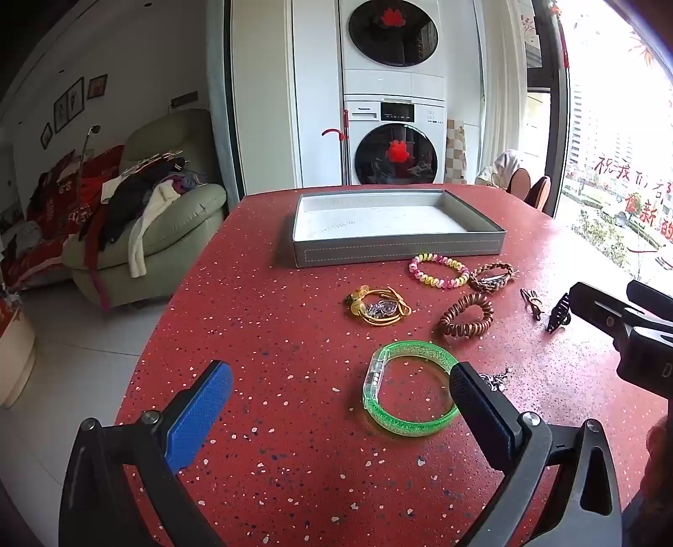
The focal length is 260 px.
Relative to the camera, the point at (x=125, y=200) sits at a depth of 798 mm.
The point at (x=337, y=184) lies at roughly 1467 mm from the camera.
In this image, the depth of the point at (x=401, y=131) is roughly 1241 mm.
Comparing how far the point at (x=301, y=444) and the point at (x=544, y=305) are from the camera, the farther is the point at (x=544, y=305).
